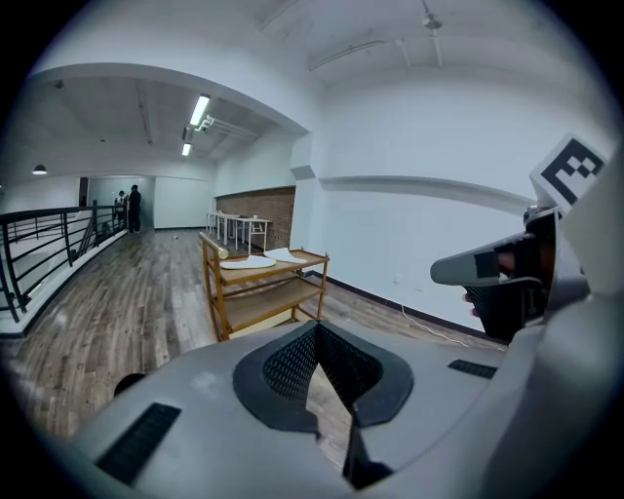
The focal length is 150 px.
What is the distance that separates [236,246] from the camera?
10.751 ft

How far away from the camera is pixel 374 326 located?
4.214 ft

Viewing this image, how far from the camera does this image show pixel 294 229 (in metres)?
2.287

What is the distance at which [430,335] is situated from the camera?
110.2 cm

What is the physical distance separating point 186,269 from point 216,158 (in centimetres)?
522.2

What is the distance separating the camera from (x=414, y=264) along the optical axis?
1432 mm

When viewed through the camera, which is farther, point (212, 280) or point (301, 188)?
point (301, 188)

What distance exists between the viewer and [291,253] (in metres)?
1.013

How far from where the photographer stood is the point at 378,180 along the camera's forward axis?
5.234 feet

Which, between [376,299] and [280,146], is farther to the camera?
[280,146]

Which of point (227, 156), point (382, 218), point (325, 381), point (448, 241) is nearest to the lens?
point (325, 381)

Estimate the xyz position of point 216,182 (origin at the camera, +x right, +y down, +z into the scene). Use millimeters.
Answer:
(-3968, -2695, 5037)

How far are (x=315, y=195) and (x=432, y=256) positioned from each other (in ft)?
5.386

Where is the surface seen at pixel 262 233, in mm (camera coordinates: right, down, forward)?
(-1085, -329, 2950)

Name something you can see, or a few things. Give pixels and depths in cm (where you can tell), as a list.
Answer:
- black railing (44, 258)
- slippers (246, 264): 65.8 cm
- cart (258, 298): 79.2 cm

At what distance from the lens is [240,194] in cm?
390.2

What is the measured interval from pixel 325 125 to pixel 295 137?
0.474 metres

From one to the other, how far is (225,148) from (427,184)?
5713 millimetres
